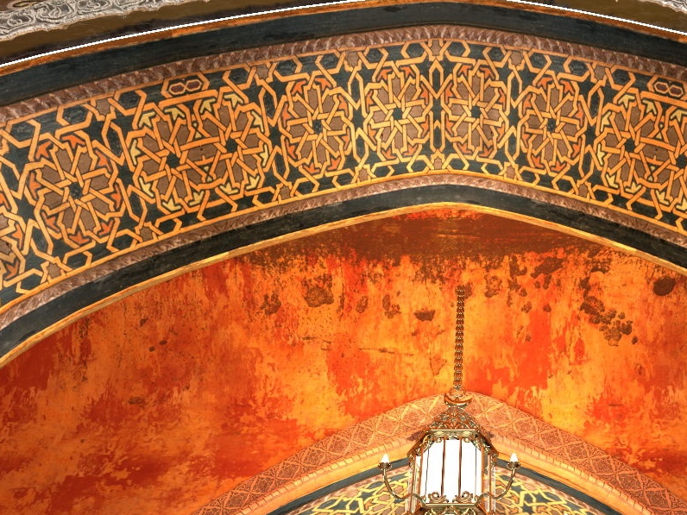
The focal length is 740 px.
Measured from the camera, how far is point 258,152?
3.55 meters

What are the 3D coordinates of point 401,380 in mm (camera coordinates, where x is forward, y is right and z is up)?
(5453, 446, -915)

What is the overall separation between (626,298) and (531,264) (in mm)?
780

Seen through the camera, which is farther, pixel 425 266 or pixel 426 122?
pixel 425 266

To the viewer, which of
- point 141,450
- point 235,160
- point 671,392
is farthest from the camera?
point 141,450

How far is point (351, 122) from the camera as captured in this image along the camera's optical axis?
3.59 m

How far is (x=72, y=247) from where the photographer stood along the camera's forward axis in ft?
11.2

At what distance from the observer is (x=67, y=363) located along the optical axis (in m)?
5.91

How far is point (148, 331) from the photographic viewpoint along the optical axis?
5839 millimetres

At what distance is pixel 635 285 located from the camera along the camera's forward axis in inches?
202

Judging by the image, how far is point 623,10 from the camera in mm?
2995

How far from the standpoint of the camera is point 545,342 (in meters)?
5.32

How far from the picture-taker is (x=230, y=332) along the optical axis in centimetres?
573

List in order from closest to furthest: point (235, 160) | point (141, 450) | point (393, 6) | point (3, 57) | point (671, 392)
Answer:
point (3, 57)
point (393, 6)
point (235, 160)
point (671, 392)
point (141, 450)

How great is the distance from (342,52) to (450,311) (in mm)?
2576

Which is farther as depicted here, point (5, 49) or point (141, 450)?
point (141, 450)

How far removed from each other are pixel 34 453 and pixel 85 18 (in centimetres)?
367

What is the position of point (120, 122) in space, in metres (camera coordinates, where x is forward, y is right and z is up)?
(3.24, -0.88, 0.54)

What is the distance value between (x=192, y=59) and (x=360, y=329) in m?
2.81

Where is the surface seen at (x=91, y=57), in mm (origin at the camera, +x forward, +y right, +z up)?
(3057, -930, 746)

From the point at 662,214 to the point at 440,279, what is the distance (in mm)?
2283

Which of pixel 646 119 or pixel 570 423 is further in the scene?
pixel 570 423

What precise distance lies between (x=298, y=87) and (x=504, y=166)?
3.51ft
